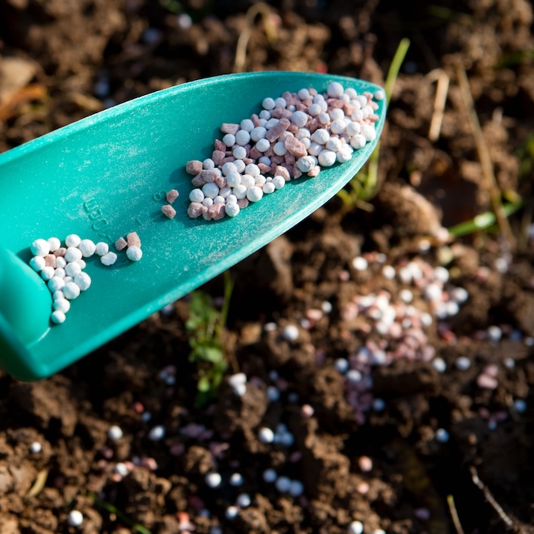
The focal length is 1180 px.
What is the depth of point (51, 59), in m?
0.491
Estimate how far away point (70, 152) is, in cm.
40.2
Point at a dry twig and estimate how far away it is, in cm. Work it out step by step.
Position in the image: (485, 159)
Edge pixels: (458, 64), (509, 244)
Span in the image = √((509 − 458)² + (244 − 64)²) = 187 px
Real span ≈ 7.7 cm
Distance from the camera = focal length × real span ÷ span in the image = 1180 × 7.7 ÷ 187 = 48.6 cm
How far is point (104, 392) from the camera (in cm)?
42.6
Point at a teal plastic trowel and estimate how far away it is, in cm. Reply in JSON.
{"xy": [62, 201], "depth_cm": 40.1}
